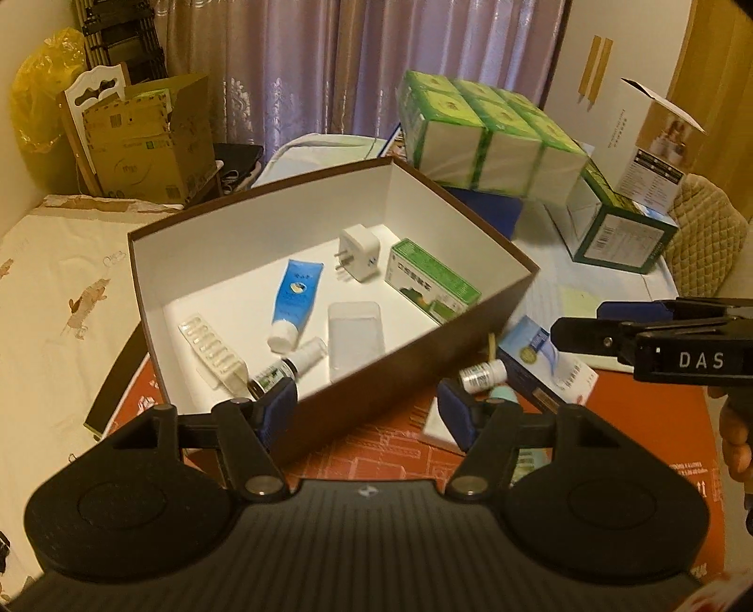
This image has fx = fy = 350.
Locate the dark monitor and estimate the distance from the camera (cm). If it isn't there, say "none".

none

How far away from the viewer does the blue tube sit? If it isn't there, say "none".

39.1 cm

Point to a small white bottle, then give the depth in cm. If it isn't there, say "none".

(x=481, y=374), 33.7 cm

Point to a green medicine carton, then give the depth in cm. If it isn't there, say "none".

(x=431, y=280), 37.8 cm

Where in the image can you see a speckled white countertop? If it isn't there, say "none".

none

